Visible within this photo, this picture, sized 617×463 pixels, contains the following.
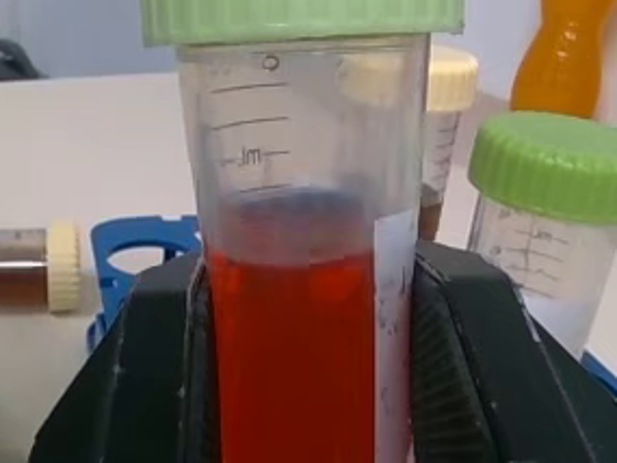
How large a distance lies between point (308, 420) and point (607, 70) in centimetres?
62.5

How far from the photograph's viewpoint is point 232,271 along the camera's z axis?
0.091 meters

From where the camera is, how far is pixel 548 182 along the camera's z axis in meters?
0.159

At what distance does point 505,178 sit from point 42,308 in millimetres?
203

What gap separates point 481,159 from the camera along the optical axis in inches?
6.74

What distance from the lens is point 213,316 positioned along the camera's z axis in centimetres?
9.6

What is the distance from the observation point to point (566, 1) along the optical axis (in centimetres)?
62.7

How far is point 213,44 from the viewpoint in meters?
0.081

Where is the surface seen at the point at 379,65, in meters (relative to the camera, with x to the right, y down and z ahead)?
(0.007, -0.016, 0.084)

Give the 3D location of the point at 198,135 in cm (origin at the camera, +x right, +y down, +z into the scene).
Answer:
(-1.2, -1.0, 8.9)

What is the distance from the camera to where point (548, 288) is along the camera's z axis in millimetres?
166

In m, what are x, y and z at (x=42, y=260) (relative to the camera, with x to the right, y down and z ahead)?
(-0.096, 0.011, 0.301)

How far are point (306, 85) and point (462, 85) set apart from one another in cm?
13.6

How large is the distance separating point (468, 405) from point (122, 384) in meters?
0.031

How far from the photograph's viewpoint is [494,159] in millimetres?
167

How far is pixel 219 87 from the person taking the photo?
84mm
